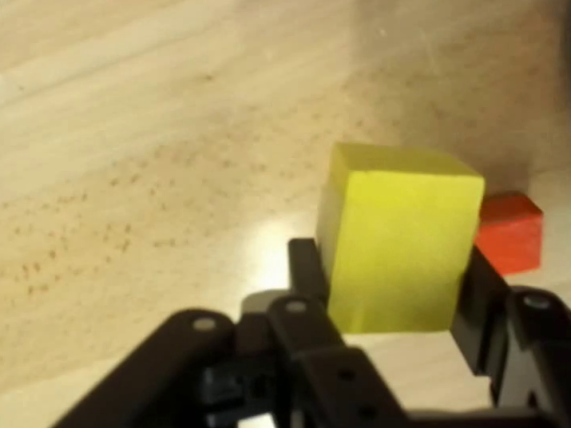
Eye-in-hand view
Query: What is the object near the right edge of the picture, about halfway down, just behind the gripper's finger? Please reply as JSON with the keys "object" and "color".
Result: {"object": "block", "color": "red"}
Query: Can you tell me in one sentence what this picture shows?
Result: A black gripper is holding a yellow block above a pale wooden surface, with a smaller red block partly visible behind it.
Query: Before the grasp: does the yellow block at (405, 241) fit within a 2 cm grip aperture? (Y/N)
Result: N
